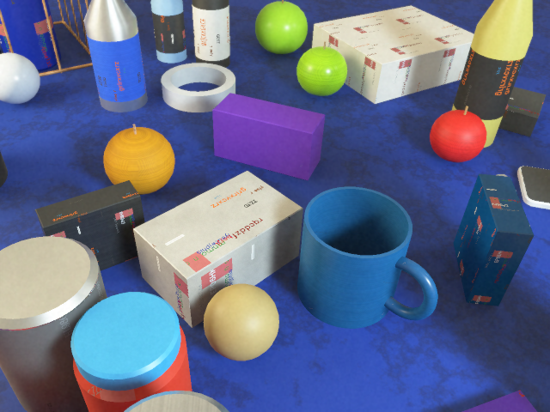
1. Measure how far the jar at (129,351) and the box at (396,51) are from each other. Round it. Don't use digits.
Fifty-eight centimetres
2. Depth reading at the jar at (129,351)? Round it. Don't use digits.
Twenty-seven centimetres
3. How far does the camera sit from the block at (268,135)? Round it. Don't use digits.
Fifty-five centimetres
